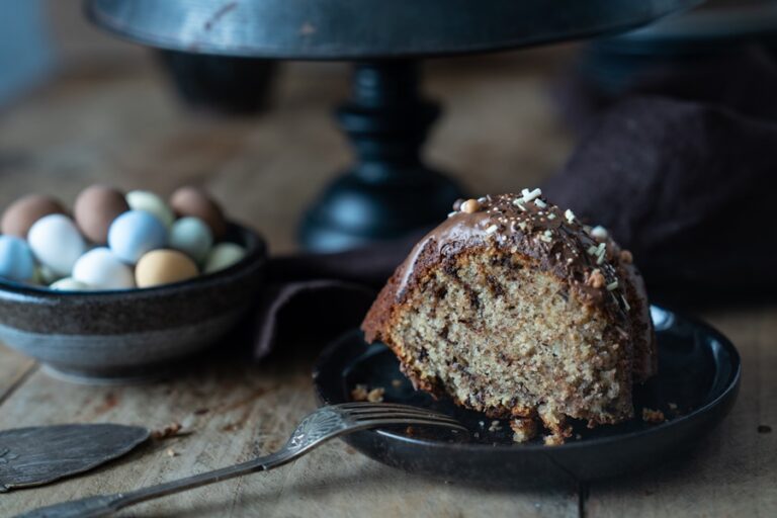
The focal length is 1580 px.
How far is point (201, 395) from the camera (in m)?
0.73
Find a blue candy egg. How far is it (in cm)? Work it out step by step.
Position in the image: (136, 235)
Endpoints: (108, 244), (164, 226)
Apparent size = sqrt((164 - 108)**2 + (244 - 226)**2) = 59 px
Actual size ~ 2.6 cm
Distance = focal length * actual size / apparent size = 1580 * 2.6 / 59 = 69.6 cm
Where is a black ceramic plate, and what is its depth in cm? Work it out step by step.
Position in the image: (584, 455)
Endpoints: (323, 404), (732, 404)
Apparent size = 732 - 323 = 409 px
Actual size ~ 16.4 cm
Distance = focal length * actual size / apparent size = 1580 * 16.4 / 409 = 63.4 cm
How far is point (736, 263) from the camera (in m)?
0.79
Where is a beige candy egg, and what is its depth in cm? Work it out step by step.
Position in the image: (164, 268)
Endpoints: (135, 272), (194, 264)
Apparent size = sqrt((194 - 135)**2 + (272 - 264)**2) = 60 px
Actual size ~ 2.7 cm
Distance = focal length * actual size / apparent size = 1580 * 2.7 / 60 = 71.1 cm
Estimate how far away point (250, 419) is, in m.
0.70
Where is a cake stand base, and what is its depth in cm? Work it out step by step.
Position in the image: (380, 165)
Endpoints: (360, 244), (409, 62)
Apparent size = sqrt((409 - 360)**2 + (244 - 62)**2) = 188 px
Actual size ~ 10.5 cm
Distance = focal length * actual size / apparent size = 1580 * 10.5 / 188 = 88.2 cm
